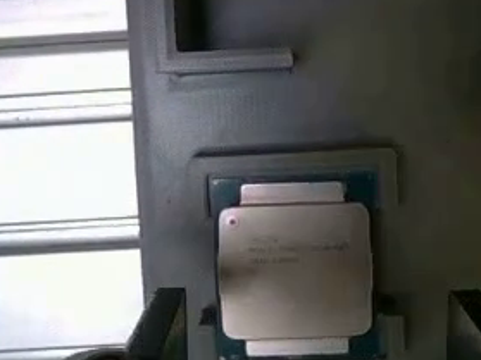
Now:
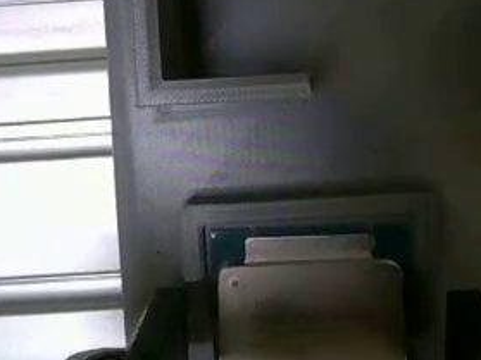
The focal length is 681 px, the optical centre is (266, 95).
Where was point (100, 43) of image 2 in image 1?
[123, 27]
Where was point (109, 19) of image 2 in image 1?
[130, 6]
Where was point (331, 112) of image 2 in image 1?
[313, 84]
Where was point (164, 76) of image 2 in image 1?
[177, 49]
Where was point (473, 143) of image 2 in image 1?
[429, 110]
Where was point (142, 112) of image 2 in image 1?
[157, 79]
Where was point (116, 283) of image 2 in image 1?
[134, 227]
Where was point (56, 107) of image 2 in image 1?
[84, 80]
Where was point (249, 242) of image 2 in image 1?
[244, 188]
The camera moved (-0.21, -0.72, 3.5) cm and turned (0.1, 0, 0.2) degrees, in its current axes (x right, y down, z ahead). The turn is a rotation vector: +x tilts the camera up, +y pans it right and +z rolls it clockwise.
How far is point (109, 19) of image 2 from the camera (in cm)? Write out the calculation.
In image 1: (130, 6)
Lens distortion: small
With the camera's turn undone = (130, 6) rotated by (-0.1, 0, -0.2) degrees = (130, 8)
Disparity in x = 130 - 109 = 21 px
Pixels from centre = 130 - 266 = -136 px
Depth = (focal length * move right - pixels from centre * move ahead) / disparity = (681 * (-0.21) - (-136) * 3.5) / 21 = (-143.01 - (-476)) / 21 = 332.99 / 21 = 15.9 cm
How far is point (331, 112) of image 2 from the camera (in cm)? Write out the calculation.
In image 1: (313, 84)
Lens distortion: small
With the camera's turn undone = (313, 84) rotated by (-0.1, 0, -0.2) degrees = (313, 85)
Disparity in y = 85 - 112 = -27 px
Pixels from centre = 85 - 95 = -10 px
Depth = (focal length * move down - pixels from centre * move ahead) / disparity = (681 * (-0.72) - (-10) * 3.5) / (-27) = (-490.32 - (-35)) / (-27) = -455.32 / (-27) = 16.9 cm
